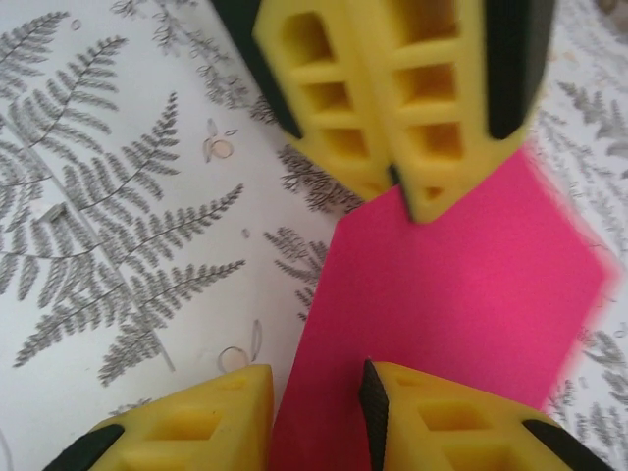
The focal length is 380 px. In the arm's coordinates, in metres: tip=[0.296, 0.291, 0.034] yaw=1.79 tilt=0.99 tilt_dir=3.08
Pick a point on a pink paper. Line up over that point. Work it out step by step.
Pink paper: pixel (476, 298)
Spot straight below the gripper: (312, 384)
Gap right in the picture ≈ 0.045 m
Gap up in the picture ≈ 0.023 m
Picture right, in the arm's axes = (cos(yaw), sin(yaw)) = (cos(1.79), sin(1.79)) = (-0.217, 0.976)
Picture up, in the arm's axes = (-sin(yaw), cos(yaw)) = (-0.976, -0.217)
Move = gap right × picture right + gap up × picture up = 0.045 × (-0.217, 0.976) + 0.023 × (-0.976, -0.217) = (-0.032, 0.039) m
Goal = tip + move = (0.296, 0.291) + (-0.032, 0.039) = (0.264, 0.330) m
Distance to move = √((-0.032)² + 0.039²) = 0.050 m
Lined up to begin with (within 0.02 m)? 0.050 ≥ 0.02, so no
